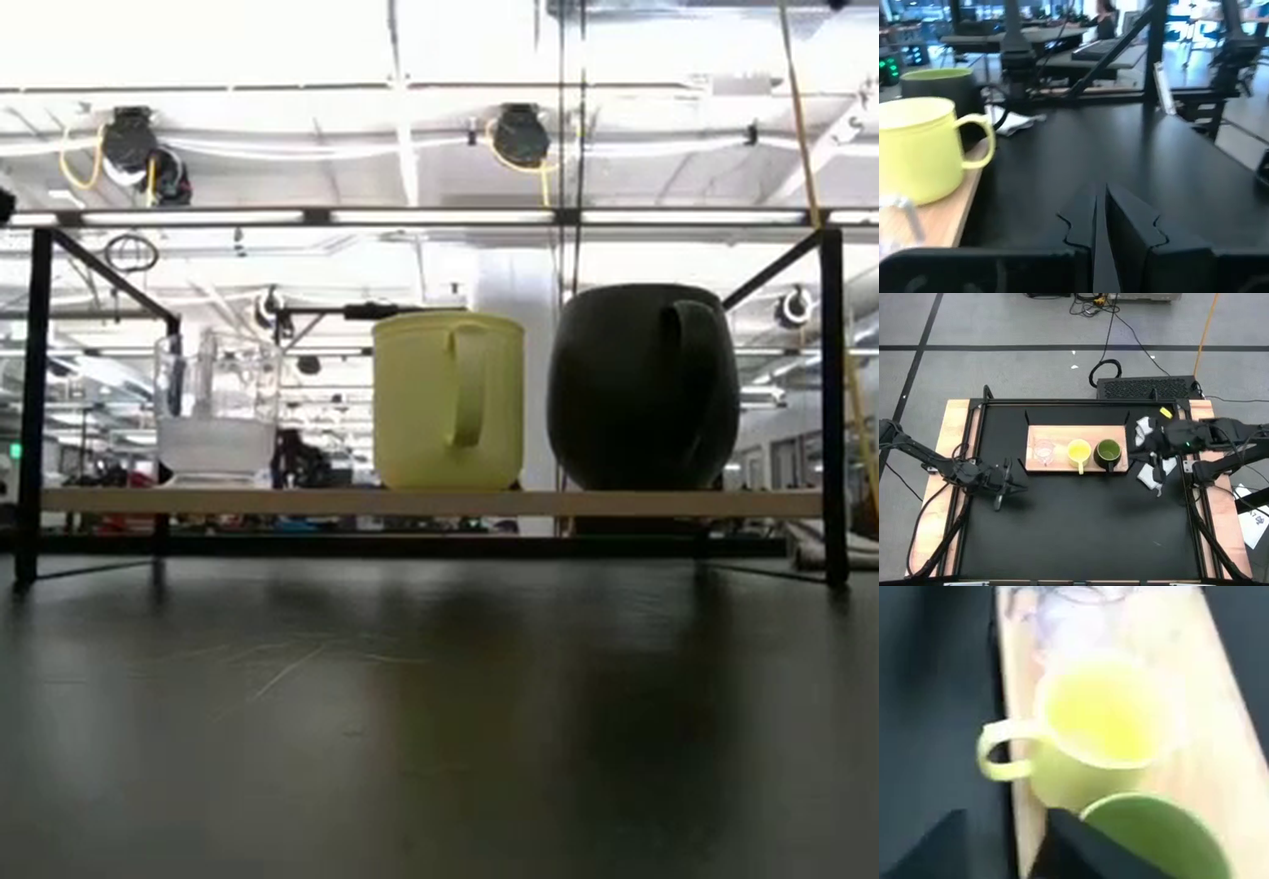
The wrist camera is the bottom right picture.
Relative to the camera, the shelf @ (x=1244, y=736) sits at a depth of 0.46 metres.
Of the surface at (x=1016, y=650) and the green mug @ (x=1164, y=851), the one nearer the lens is the green mug @ (x=1164, y=851).
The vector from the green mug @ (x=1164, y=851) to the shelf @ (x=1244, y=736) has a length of 0.19 metres.
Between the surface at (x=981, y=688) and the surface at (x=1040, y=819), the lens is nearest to the surface at (x=1040, y=819).
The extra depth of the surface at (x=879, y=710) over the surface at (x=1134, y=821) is 0.15 metres.
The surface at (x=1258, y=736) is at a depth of 0.50 metres.
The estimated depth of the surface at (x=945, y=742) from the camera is 0.45 metres.
